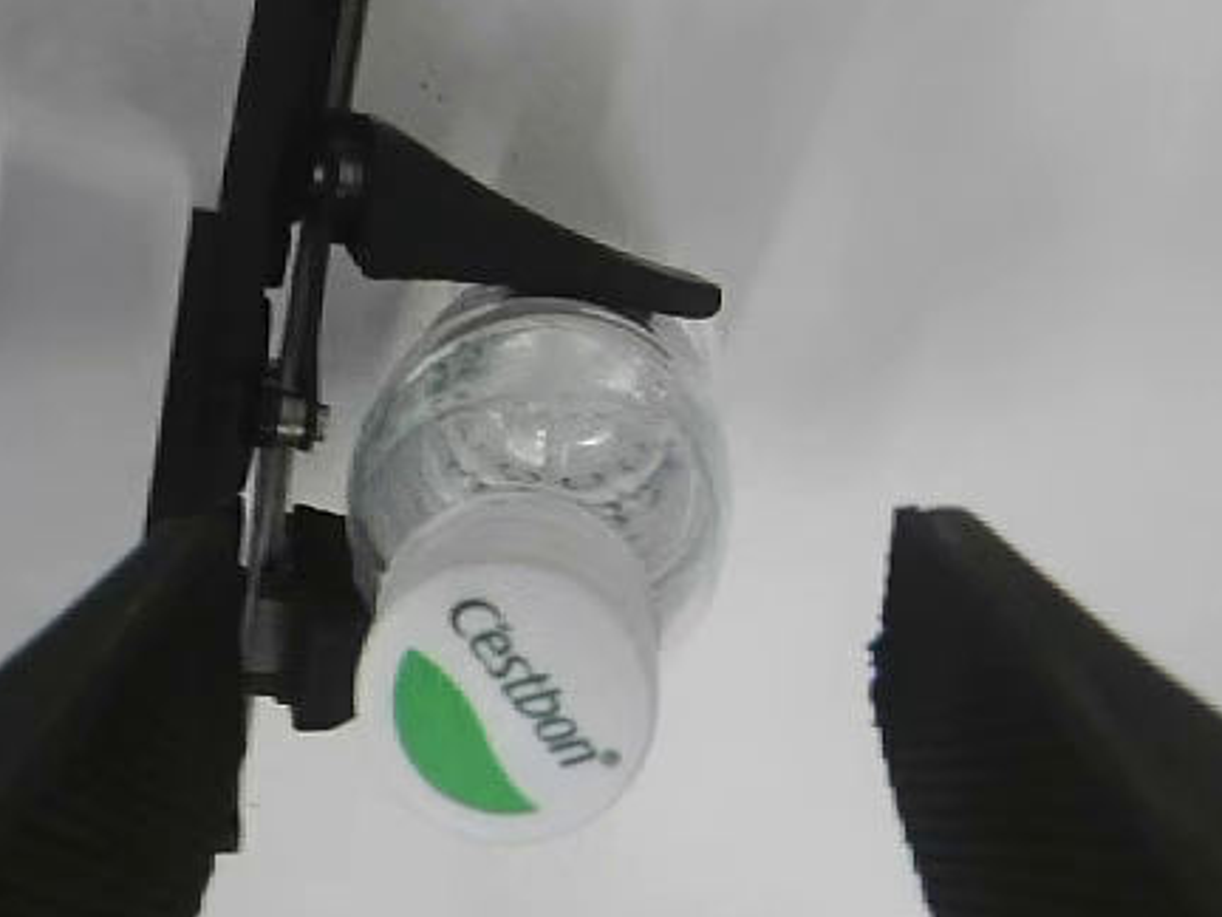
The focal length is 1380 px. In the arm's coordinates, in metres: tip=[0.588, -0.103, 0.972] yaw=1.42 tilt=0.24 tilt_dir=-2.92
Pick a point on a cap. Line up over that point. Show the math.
Cap: pixel (510, 694)
Spot straight below the gripper: (590, 508)
Error right in the image ≈ -0.008 m
Error up in the image ≈ -0.016 m
Image right, in the arm's axes = (cos(yaw), sin(yaw)) = (cos(1.42), sin(1.42)) = (0.150, 0.989)
Image up, in the arm's axes = (-sin(yaw), cos(yaw)) = (-0.989, 0.150)
Move = error right × image right + error up × image up = -0.008 × (0.150, 0.989) + (-0.016) × (-0.989, 0.150) = (0.015, -0.010) m
Goal = tip + move = (0.588, -0.103) + (0.015, -0.010) = (0.603, -0.113) m
Length of the move = √(0.015² + (-0.010)²) = 0.018 m
Lined up before the move (within 0.02 m)? 0.018 < 0.02, so yes
